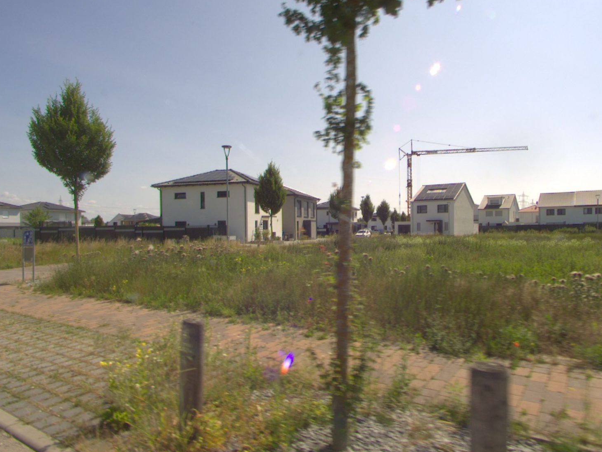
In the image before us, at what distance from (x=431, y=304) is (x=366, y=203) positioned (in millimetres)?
53431

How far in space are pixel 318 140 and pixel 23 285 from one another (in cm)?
1193

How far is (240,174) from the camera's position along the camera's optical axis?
44952 mm

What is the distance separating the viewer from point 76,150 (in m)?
13.4

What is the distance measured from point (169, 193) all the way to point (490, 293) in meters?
44.5

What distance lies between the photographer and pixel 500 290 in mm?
5300

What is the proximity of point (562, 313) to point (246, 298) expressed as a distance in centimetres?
488

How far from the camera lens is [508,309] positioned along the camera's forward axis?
4.94 metres

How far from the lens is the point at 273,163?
27934mm

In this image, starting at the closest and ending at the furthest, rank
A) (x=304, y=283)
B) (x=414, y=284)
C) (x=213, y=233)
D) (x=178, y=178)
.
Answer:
(x=414, y=284)
(x=304, y=283)
(x=213, y=233)
(x=178, y=178)

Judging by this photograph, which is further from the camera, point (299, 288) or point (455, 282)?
point (299, 288)

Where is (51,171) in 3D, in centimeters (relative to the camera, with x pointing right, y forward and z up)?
(-781, 1350, 163)

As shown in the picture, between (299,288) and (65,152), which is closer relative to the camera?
(299,288)

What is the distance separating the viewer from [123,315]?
7.29 meters

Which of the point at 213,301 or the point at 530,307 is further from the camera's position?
the point at 213,301

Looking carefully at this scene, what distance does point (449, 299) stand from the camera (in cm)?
513

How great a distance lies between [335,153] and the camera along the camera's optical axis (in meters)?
2.59

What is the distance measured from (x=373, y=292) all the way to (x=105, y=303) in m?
5.62

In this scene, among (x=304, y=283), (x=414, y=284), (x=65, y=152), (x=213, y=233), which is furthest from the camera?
(x=213, y=233)

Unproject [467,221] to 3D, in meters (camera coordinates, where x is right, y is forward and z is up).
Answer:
(30.38, 71.15, 0.81)

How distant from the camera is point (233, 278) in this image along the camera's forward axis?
8.40 m

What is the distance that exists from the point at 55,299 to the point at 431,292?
26.7 ft

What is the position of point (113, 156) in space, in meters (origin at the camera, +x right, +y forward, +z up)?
(-6.23, 14.18, 2.22)
